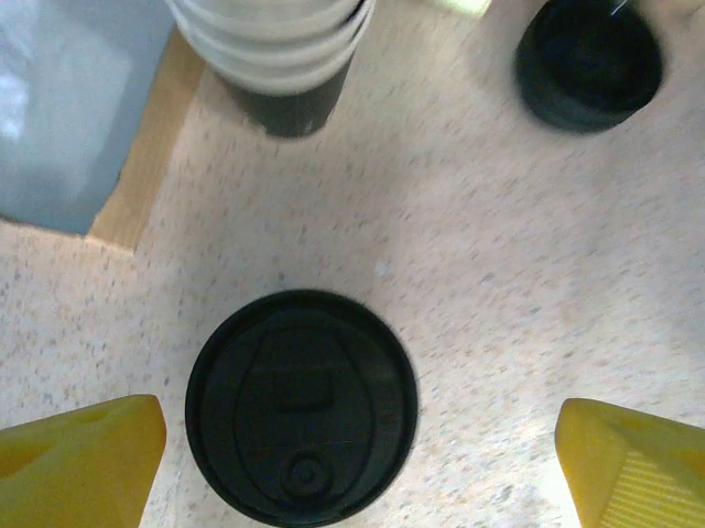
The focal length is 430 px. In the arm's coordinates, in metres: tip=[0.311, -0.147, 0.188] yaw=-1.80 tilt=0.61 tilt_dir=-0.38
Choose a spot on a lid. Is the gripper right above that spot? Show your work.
Lid: at (302, 404)
Spot straight below the gripper: (341, 380)
Error right in the image ≈ -0.014 m
Error up in the image ≈ -0.009 m
Image right, in the arm's axes = (cos(yaw), sin(yaw)) = (cos(-1.80), sin(-1.80)) = (-0.227, -0.974)
Image up, in the arm's axes = (-sin(yaw), cos(yaw)) = (0.974, -0.227)
Move = error right × image right + error up × image up = -0.014 × (-0.227, -0.974) + (-0.009) × (0.974, -0.227) = (-0.006, 0.016) m
Goal = tip + move = (0.311, -0.147) + (-0.006, 0.016) = (0.305, -0.131) m
Length of the move = √((-0.006)² + 0.016²) = 0.017 m
Lined up (within 0.02 m)? 0.017 < 0.02, so yes
